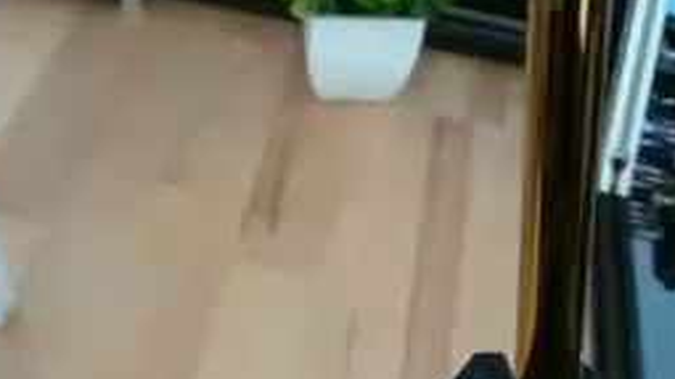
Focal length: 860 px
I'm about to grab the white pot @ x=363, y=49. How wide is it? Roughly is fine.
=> Somewhere near 6cm.
